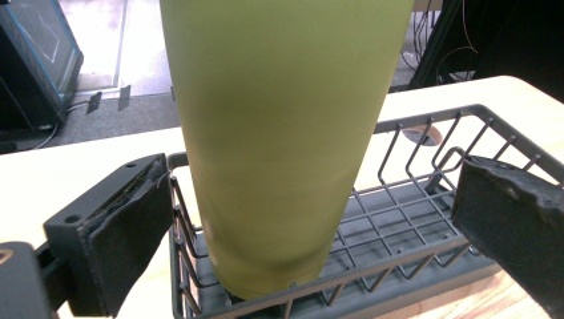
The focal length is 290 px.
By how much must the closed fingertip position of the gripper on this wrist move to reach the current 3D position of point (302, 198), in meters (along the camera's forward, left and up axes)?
(-0.015, 0.003, -0.006)

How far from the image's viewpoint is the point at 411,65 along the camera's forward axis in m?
1.816

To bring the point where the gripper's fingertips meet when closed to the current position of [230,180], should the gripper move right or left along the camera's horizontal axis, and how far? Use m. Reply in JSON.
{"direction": "left", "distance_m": 0.026}

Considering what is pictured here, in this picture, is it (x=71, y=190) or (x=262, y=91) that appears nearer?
(x=262, y=91)

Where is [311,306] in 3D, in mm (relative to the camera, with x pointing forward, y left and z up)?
(170, -18, -87)

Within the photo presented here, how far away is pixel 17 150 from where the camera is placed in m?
1.134

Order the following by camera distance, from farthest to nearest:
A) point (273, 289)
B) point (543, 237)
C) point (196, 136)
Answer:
1. point (273, 289)
2. point (196, 136)
3. point (543, 237)

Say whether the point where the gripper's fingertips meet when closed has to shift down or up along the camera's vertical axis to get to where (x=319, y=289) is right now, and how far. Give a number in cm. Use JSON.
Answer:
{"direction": "down", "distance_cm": 4.8}

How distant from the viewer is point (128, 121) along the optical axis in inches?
52.58

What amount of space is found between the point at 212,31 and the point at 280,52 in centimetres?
1.6

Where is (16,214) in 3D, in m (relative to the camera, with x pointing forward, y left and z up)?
(0.249, 0.231, -0.048)

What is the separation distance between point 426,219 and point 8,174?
1.254ft

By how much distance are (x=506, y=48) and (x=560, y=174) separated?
127.8 centimetres

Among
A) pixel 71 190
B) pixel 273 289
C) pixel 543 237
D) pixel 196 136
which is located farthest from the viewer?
pixel 71 190

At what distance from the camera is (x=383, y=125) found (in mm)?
201

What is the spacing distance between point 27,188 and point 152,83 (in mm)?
1466

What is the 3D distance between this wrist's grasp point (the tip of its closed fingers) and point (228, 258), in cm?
5.2

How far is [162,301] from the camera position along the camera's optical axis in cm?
20.7

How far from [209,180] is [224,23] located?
5.4 centimetres

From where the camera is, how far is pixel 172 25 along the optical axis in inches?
2.83

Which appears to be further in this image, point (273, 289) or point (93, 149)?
point (93, 149)

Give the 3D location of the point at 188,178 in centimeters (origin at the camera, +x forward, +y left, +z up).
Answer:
(29.0, 9.4, -1.9)

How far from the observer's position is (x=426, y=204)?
0.761 feet

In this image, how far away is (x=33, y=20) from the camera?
1216 millimetres

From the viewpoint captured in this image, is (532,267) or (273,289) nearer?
(532,267)

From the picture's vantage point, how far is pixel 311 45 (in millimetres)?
64
